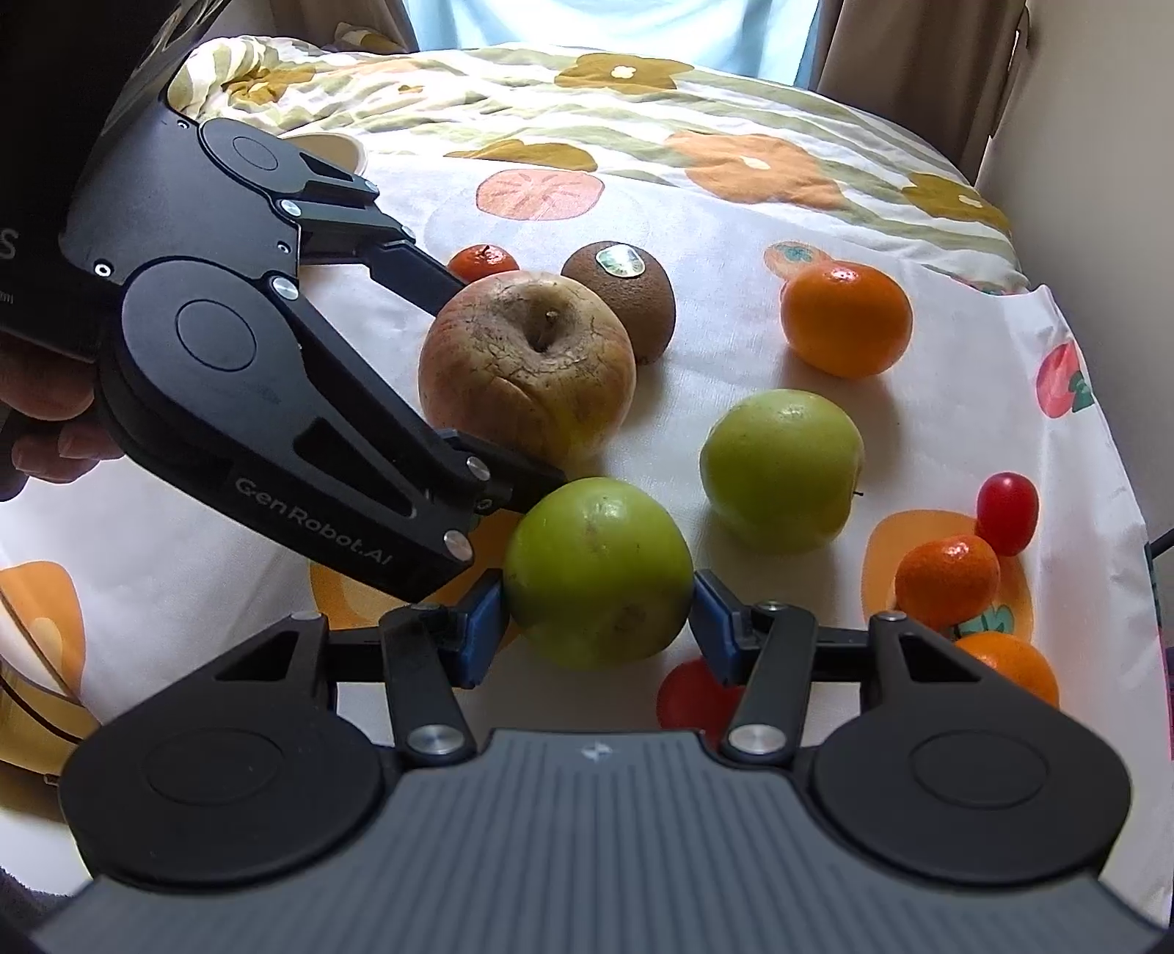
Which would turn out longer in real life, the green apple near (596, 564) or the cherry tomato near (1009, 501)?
green apple
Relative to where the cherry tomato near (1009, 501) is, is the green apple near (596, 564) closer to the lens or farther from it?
closer
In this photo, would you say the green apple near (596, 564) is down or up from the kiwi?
down
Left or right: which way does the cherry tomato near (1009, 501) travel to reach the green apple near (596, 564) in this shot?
left
